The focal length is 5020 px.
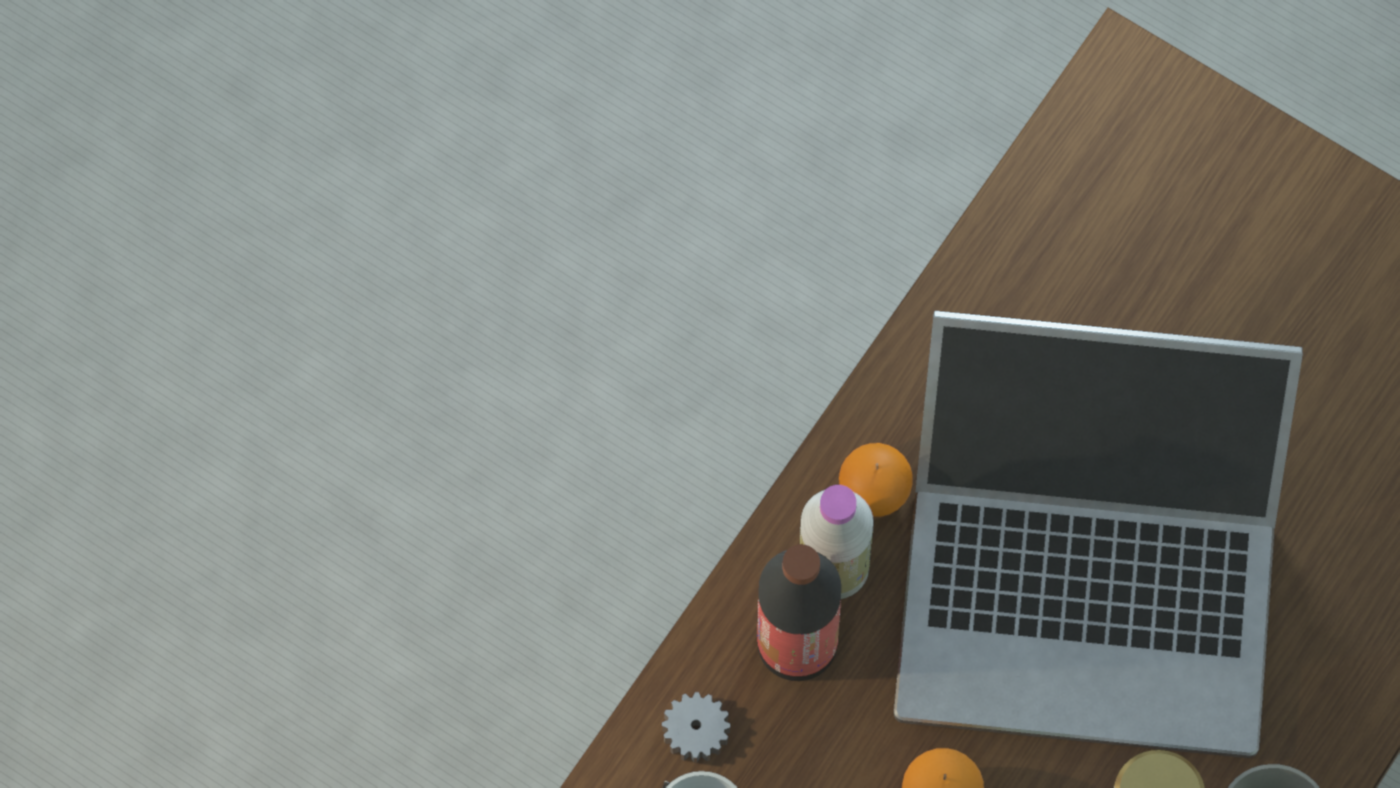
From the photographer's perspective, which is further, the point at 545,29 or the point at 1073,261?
the point at 545,29

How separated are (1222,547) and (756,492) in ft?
2.662

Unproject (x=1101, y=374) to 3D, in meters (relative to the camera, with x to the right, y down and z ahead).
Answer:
(0.333, -0.016, 4.164)

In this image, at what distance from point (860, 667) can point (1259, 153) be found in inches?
23.14

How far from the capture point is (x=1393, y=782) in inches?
190.79

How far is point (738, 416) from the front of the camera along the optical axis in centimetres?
498.1

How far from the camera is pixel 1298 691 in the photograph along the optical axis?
4208 millimetres

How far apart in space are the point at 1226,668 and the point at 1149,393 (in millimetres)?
242

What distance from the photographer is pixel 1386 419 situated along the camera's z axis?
169.03 inches

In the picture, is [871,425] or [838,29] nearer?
[871,425]

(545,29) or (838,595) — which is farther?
(545,29)

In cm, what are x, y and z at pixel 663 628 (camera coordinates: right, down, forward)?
(-3.6, 22.9, 490.3)

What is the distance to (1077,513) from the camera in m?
4.252

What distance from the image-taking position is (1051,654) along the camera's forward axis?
4.208 metres

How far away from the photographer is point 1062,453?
13.841 feet

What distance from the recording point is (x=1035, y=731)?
4.185m

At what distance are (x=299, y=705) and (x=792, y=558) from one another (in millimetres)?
984
